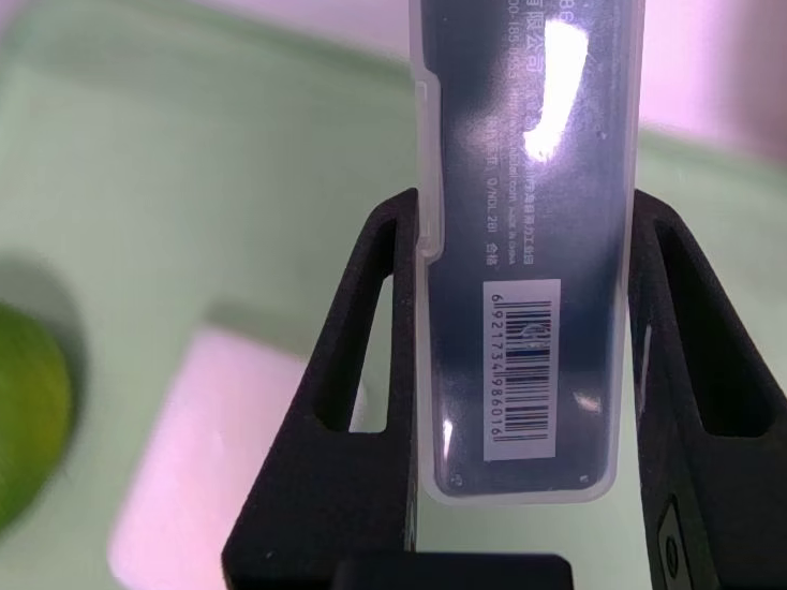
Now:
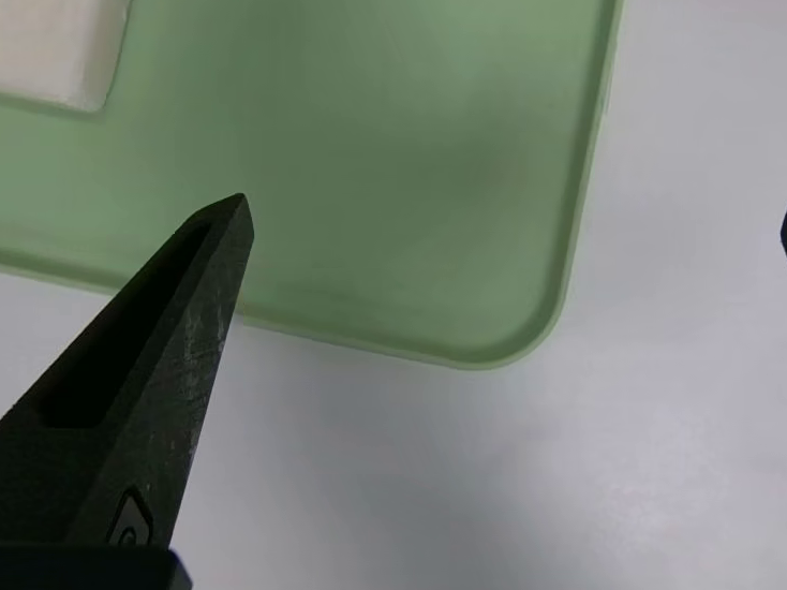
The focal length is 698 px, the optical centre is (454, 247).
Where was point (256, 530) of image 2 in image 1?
out of view
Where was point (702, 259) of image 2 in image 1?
out of view
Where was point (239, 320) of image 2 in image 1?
out of view
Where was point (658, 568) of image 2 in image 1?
out of view
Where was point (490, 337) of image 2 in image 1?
out of view
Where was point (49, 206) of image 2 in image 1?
out of view
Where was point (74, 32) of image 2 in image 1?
hidden
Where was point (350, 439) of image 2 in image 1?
out of view
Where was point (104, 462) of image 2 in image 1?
on the gripper
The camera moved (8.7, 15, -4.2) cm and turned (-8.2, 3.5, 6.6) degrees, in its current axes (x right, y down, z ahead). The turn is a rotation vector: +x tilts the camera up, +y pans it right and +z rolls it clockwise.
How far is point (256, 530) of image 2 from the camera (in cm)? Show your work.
Match in image 1: out of view, so can't triangulate
Estimated depth ~ 28.2 cm
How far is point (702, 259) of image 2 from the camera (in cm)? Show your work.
Match in image 1: out of view, so can't triangulate
Estimated depth ~ 27.9 cm
